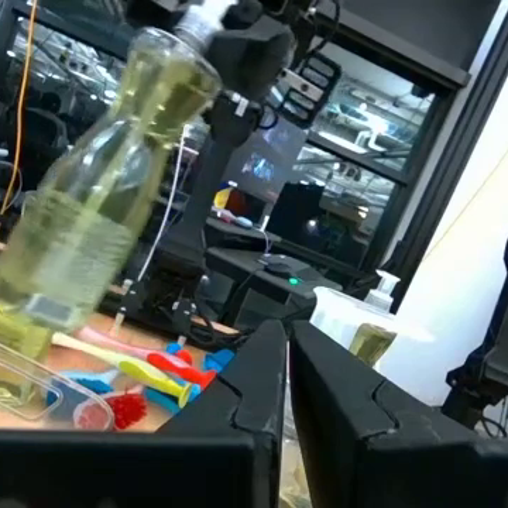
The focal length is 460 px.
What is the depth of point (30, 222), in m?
0.332
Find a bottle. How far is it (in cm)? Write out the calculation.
Pixel: (74, 239)
Edges: (51, 168), (145, 223)
Span in the image = √((145 - 51)² + (223 - 168)²) = 109 px
Actual span ≈ 7.8 cm
Depth = focal length · actual span / span in the image = 460 · 7.8 / 109 = 32.9 cm
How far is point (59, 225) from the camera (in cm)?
32.5
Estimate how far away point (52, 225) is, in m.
0.326
